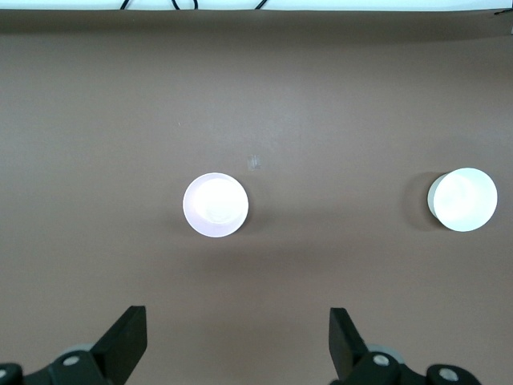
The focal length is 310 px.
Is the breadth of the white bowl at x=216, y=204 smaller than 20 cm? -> Yes.
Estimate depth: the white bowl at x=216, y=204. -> 606 mm.
